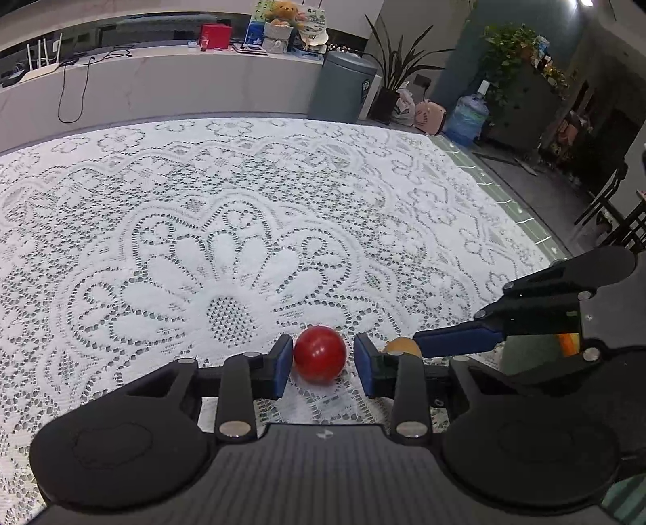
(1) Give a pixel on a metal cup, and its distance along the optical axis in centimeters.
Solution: This photo doesn't show any metal cup.
(2) Is the grey bin more remote from the camera than the surface at [391, 228]?
Solution: yes
(3) Locate a long white counter and estimate the distance from the camera (centimeters).
Solution: [162, 81], 97.2 centimetres
